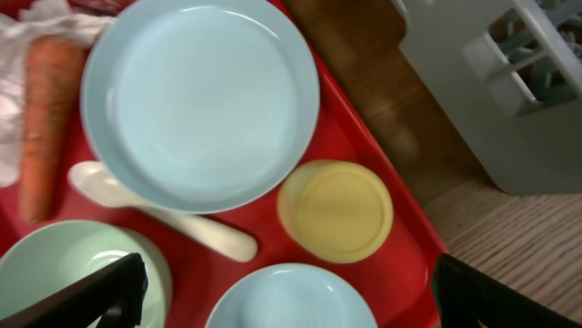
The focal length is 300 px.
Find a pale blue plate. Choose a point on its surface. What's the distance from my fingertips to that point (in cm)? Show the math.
Where the fingertips would meet: at (288, 269), depth ≈ 9.5 cm
Pale blue plate: at (292, 295), depth ≈ 24.0 cm
Forward = object depth - fingertip depth = 24.0 - 9.5 = 14.5 cm
Right of the fingertips ≈ 0.2 cm
Down from the fingertips ≈ 7.3 cm
Distance = √(forward² + right² + down²) = √(14.5² + 0.2² + 7.3²) = 16.2 cm
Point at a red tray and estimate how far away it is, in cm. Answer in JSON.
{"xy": [388, 277], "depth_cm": 24.5}
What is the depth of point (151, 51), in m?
0.251
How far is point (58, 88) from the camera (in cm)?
22.0
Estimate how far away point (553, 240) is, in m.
0.252
